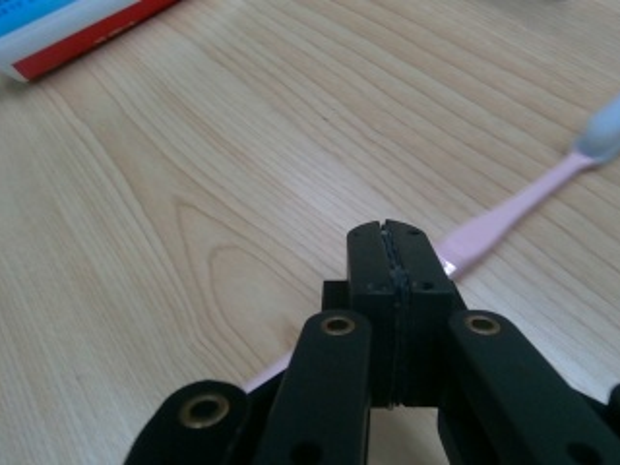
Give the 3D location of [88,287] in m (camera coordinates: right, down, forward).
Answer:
(-0.082, 0.021, 0.163)

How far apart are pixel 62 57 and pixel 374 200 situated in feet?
0.615

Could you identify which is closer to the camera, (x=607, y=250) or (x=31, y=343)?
(x=607, y=250)

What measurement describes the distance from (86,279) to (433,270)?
5.42 inches

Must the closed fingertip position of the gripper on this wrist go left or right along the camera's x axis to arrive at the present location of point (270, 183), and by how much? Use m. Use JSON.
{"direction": "left", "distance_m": 0.034}

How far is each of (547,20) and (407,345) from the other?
6.71 inches

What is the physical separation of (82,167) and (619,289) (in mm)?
213

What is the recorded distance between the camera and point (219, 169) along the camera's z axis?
0.575ft

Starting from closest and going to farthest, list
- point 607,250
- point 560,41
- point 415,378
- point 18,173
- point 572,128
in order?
point 415,378, point 607,250, point 572,128, point 560,41, point 18,173

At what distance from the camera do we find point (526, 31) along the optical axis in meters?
0.172

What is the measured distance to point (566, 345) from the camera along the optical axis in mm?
114

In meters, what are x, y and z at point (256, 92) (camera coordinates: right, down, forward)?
(-0.024, -0.063, 0.192)

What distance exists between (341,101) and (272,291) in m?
0.086

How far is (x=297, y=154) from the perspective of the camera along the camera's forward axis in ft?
0.555

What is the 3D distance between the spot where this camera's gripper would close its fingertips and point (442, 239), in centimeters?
3.7

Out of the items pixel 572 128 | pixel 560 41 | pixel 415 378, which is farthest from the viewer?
pixel 560 41

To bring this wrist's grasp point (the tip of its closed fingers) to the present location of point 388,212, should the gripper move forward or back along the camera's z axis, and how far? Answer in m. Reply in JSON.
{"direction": "forward", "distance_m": 0.036}

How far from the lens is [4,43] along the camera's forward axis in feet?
0.687

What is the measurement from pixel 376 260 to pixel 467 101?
107 millimetres

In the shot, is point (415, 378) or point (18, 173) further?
point (18, 173)

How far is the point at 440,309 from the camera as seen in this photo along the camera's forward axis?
0.242 ft

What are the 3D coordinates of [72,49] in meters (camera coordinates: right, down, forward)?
(-0.122, -0.095, 0.228)

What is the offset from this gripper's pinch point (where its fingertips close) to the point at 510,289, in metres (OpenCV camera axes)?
(0.043, 0.011, 0.014)

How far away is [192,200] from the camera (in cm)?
17.1

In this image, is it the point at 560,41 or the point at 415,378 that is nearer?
the point at 415,378

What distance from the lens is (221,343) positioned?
0.140 m

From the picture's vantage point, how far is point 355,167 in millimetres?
160
